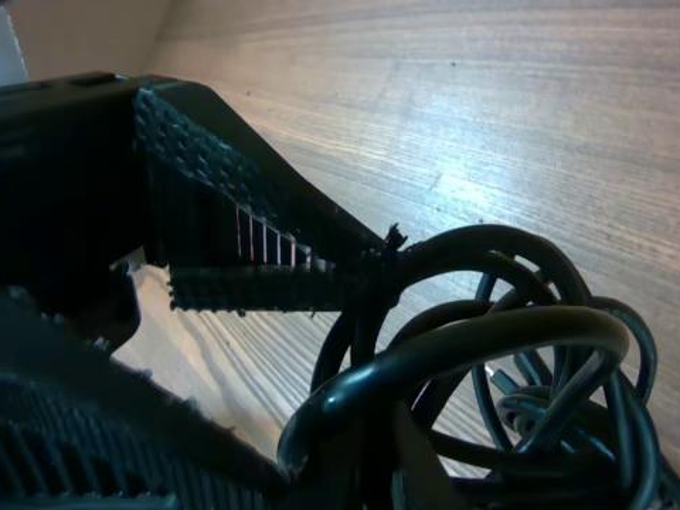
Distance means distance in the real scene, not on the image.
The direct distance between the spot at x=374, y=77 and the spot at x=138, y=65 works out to 60.4 cm.
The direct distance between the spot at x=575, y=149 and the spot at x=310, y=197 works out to 24.7 cm.
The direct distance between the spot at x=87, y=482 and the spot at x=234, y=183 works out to 6.8 cm.
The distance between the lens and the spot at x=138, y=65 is 85.7 cm.
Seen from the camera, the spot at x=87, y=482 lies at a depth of 6.4 cm.
